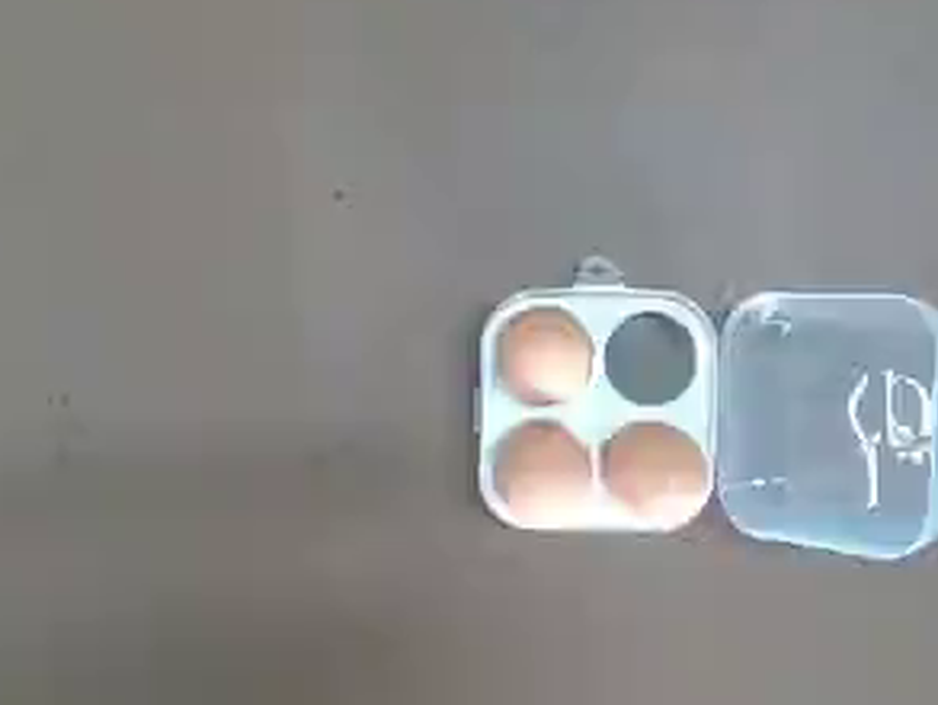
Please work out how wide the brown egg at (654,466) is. 4.8 centimeters
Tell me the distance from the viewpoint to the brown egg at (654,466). 52.5 centimeters
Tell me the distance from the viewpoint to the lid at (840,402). 51.7 centimeters
